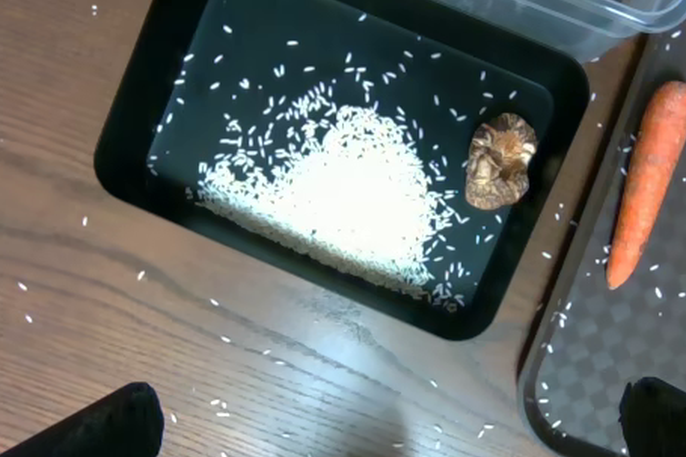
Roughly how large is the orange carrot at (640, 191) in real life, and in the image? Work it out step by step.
True span ≈ 13.2 cm
Edge pixels: (607, 281), (681, 83)
Span in the image = √((681 − 607)² + (281 − 83)²) = 211 px
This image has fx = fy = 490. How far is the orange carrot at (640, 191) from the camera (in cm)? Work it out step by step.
Depth = focal length × true span / span in the image = 490 × 13.2 / 211 = 30.7 cm
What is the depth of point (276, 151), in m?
0.339
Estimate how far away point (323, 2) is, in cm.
33.4
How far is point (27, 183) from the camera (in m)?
0.351
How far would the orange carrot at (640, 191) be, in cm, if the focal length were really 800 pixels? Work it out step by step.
Depth = focal length × true span / span in the image = 800 × 13.2 / 211 = 50.0 cm
